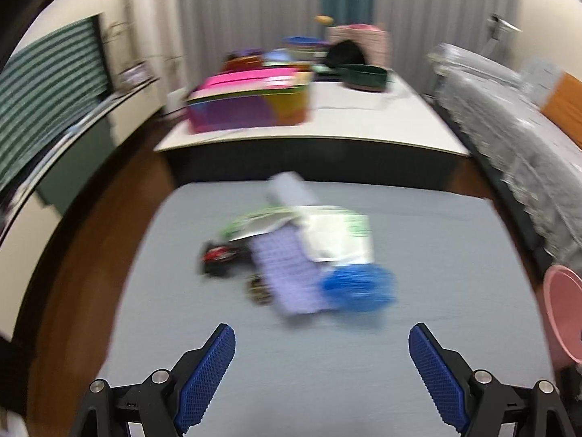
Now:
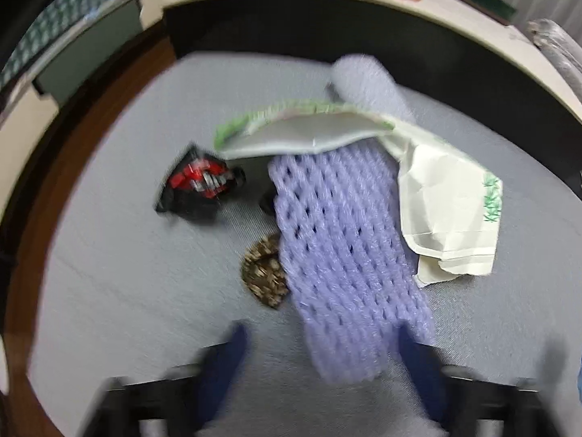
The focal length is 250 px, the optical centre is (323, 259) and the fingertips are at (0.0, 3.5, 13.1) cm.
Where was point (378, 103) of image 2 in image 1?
[293, 200]
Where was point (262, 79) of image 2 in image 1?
[234, 197]
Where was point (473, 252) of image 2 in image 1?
[354, 254]
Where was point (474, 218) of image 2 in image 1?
[347, 238]
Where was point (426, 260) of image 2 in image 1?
[329, 263]
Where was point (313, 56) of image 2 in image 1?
[259, 178]
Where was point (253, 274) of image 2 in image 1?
[251, 292]
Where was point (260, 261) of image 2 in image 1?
[251, 284]
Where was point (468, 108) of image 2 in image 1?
[355, 178]
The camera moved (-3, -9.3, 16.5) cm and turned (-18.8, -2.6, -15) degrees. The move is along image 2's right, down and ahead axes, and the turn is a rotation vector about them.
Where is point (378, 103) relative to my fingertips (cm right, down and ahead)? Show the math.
In image 1: (293, 200)
Lens distortion: too large to triangulate
Estimated depth ~ 16.5 cm
Right of the camera ~ 4.3 cm
Down from the camera ~ -12.2 cm
Offset = (right, down, depth) - fingertips = (4.3, -12.2, 16.5) - (0.0, 3.5, 13.1) = (4.3, -15.7, 3.4) cm
Between the fingers? no
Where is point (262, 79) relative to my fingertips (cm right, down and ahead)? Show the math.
In image 1: (234, 197)
Lens distortion: too large to triangulate
Estimated depth ~ 19.9 cm
Right of the camera ~ -6.1 cm
Down from the camera ~ -18.2 cm
Offset = (right, down, depth) - fingertips = (-6.1, -18.2, 19.9) - (0.0, 3.5, 13.1) = (-6.1, -21.7, 6.8) cm
Between the fingers? no
